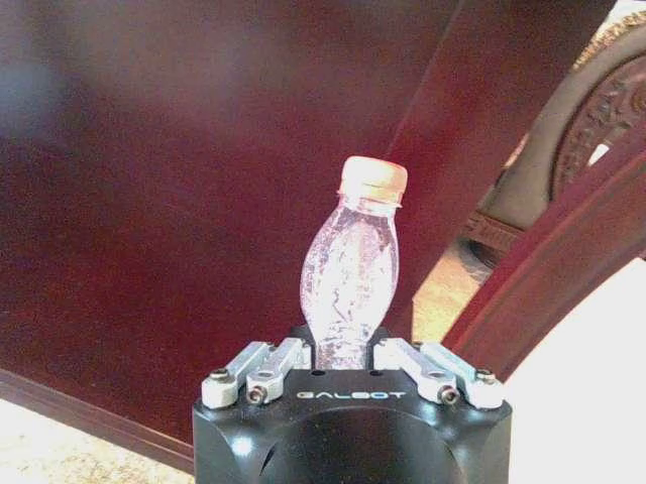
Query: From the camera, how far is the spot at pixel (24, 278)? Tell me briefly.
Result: Approximately 587mm.
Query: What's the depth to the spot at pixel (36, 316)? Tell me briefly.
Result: Looks like 546mm.
